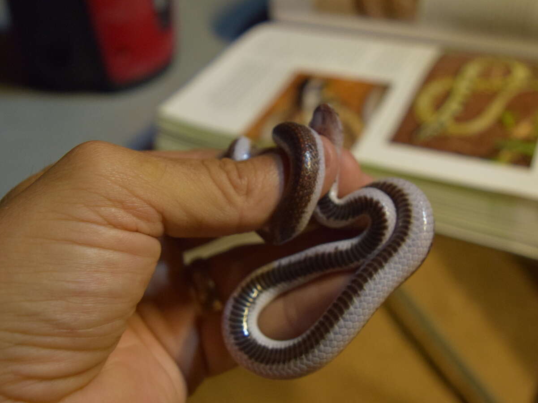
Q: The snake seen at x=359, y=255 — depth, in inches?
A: The estimated depth of the snake seen at x=359, y=255 from the camera is 7.4 inches.
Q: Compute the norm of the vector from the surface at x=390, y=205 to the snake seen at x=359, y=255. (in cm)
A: A string stretched from the surface at x=390, y=205 to the snake seen at x=359, y=255 would measure 1.5 centimeters.
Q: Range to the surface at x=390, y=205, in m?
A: The surface at x=390, y=205 sits 0.185 meters from the camera.
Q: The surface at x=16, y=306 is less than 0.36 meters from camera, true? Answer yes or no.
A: yes
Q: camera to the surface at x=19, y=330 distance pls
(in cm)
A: The distance between the lens and the surface at x=19, y=330 is 14.9 centimeters.
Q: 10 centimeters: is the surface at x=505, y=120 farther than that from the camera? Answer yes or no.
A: yes
